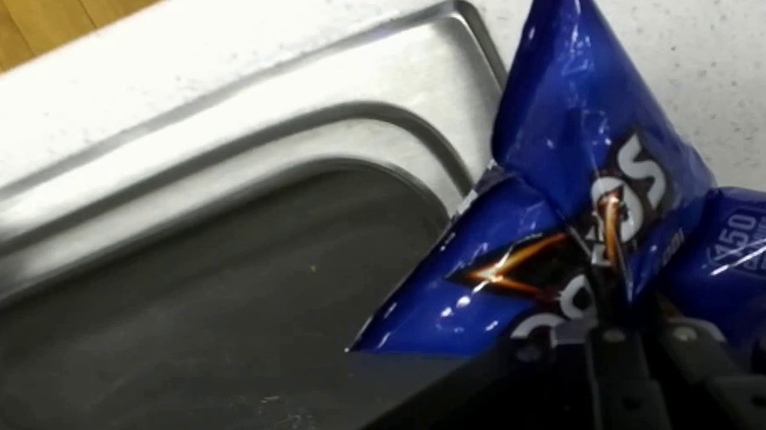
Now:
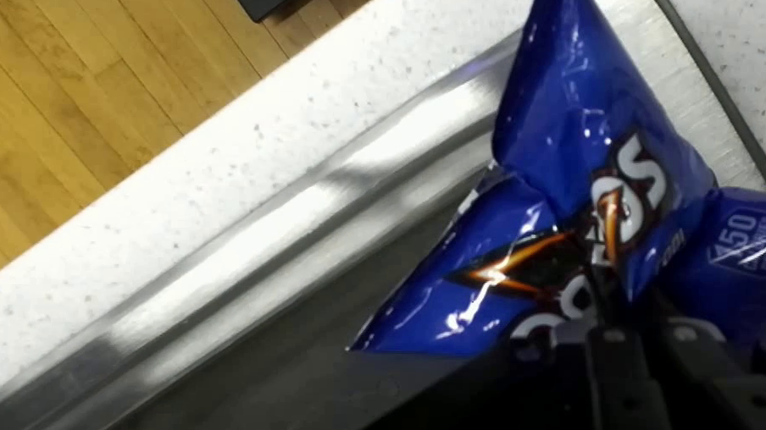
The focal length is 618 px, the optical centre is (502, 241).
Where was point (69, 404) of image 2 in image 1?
out of view
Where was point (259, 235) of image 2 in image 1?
[63, 185]
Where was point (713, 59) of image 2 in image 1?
hidden
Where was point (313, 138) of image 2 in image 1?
[132, 102]
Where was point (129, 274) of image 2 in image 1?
out of view
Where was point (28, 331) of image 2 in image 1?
out of view
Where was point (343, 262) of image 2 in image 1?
[150, 227]
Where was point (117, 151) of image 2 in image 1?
hidden
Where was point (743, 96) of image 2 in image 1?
hidden
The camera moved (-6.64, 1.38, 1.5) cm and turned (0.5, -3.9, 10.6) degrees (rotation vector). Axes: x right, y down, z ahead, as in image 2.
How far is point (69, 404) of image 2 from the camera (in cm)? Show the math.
Same point in image 1: out of view, so can't triangulate
Estimated depth ≈ 27.6 cm
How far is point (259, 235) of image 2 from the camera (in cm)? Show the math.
Same point in image 1: (63, 185)
Lens distortion: small
Without the rotation = (63, 185) rotated by (-0.5, 3.9, -10.6) degrees = (121, 267)
Parallax in x = 121 - 259 = -138 px
Pixels from centre = 121 - 502 = -381 px
Depth = (focal length · move right - pixels from centre · move ahead) / parallax = (618 · (-6.64) - (-381) · 1.5) / (-138) = (-4103.52 - (-571.5)) / (-138) = -3532.02 / (-138) = 25.6 cm
